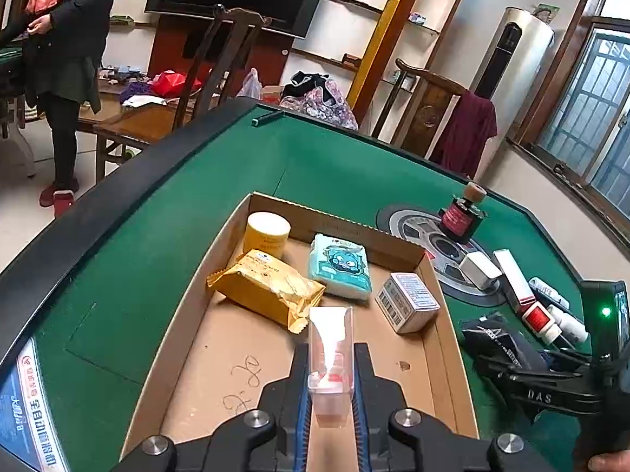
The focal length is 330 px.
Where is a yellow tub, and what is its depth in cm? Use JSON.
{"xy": [268, 230], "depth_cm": 28.7}
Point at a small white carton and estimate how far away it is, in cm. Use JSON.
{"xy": [409, 300], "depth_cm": 28.4}
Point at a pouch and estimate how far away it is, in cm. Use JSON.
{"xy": [506, 336], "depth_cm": 28.0}
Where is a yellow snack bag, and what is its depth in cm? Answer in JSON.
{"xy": [268, 287], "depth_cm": 23.9}
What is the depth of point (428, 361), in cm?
28.1
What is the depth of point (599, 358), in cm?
18.5
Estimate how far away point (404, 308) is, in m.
0.288
